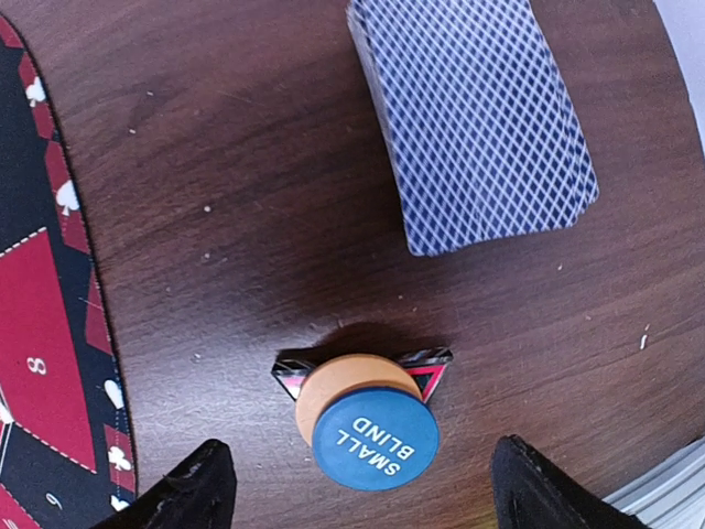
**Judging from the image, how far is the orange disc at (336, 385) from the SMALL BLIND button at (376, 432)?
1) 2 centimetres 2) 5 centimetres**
1) 2 centimetres

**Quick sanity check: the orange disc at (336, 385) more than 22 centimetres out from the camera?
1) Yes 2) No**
2) No

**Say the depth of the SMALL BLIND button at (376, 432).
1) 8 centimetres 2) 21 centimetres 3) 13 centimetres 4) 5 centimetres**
3) 13 centimetres

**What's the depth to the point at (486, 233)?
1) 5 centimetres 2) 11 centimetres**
2) 11 centimetres

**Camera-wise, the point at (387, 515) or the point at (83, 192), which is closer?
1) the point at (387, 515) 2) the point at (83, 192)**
2) the point at (83, 192)

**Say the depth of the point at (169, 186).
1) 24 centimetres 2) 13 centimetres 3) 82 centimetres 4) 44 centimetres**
2) 13 centimetres

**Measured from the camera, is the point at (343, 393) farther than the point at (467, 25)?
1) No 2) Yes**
2) Yes

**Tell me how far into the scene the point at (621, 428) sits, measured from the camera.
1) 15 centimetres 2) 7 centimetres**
1) 15 centimetres

